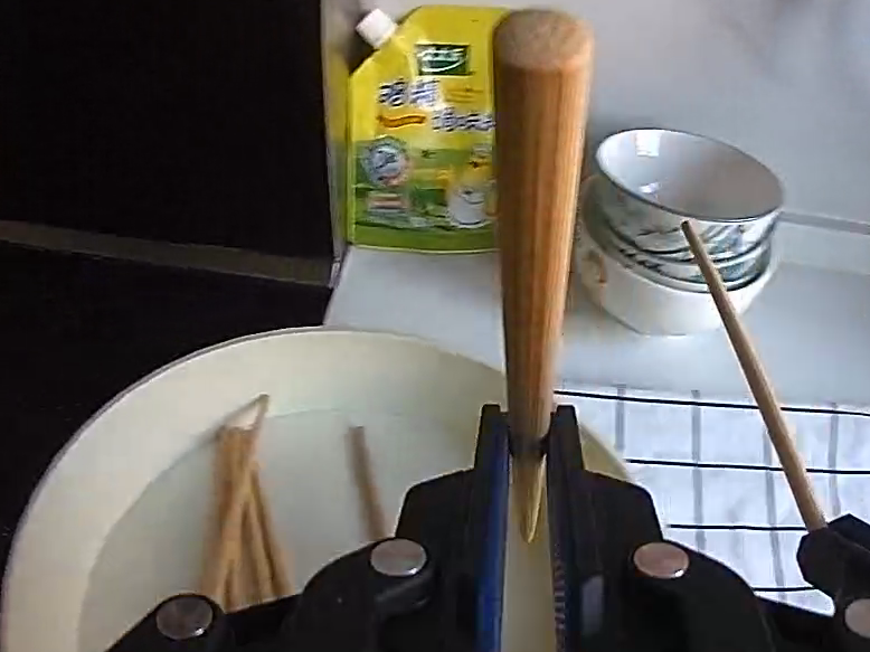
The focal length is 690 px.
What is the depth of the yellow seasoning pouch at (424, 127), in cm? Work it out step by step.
Actual size ≈ 17.3 cm
Endpoints: (418, 250), (430, 5)
Apparent size = √((430 − 418)² + (250 − 5)²) = 245 px
Distance from the camera = focal length × actual size / apparent size = 690 × 17.3 / 245 = 48.7 cm
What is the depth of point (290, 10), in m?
0.342
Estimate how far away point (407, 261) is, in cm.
49.0
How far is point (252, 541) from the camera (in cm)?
28.7
